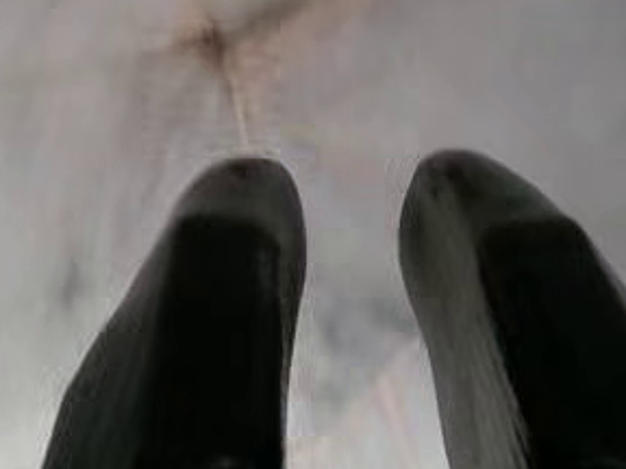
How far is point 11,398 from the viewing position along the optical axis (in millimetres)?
718

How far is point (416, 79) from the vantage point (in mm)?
666

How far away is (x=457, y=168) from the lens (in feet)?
0.312

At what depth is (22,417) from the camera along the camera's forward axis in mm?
718

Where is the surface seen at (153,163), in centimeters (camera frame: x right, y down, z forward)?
(-12.6, -5.6, 68.8)

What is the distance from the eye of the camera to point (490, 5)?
2.156 feet

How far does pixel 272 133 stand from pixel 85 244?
173 mm

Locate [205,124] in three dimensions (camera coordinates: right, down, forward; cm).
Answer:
(-8.4, -8.6, 68.2)

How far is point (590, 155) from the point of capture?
2.165 ft

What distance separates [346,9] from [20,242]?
1.043 feet

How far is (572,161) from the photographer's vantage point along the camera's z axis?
2.170 feet

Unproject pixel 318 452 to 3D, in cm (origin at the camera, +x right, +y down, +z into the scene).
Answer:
(0.3, 16.3, 69.1)

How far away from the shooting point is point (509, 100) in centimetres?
66.1

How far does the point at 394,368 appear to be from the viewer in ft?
2.237
